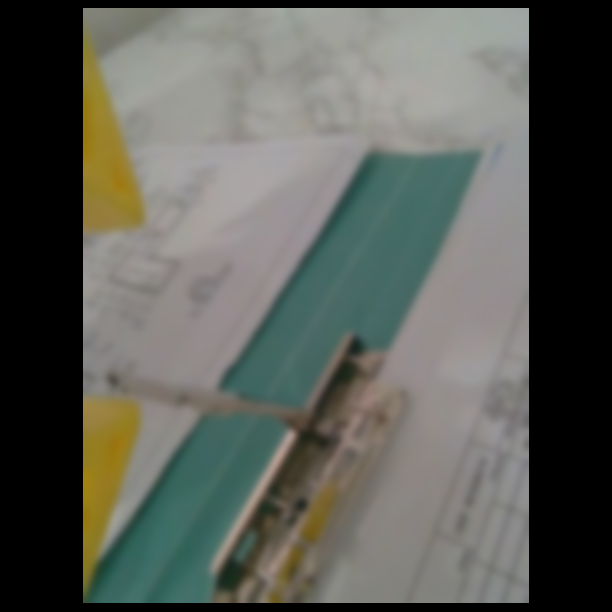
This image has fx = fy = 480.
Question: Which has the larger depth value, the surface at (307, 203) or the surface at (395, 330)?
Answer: The surface at (307, 203).

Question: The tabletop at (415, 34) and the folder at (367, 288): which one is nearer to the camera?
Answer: The folder.

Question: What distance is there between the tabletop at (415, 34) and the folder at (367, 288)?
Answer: 21.7 centimetres.

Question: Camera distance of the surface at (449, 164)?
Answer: 20.2 centimetres.

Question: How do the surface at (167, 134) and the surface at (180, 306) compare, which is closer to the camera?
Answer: The surface at (180, 306).

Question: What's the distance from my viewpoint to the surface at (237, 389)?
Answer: 16.7 centimetres.

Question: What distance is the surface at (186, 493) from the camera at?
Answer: 14.8 centimetres.

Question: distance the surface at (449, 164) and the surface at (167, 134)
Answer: 24.0 centimetres.

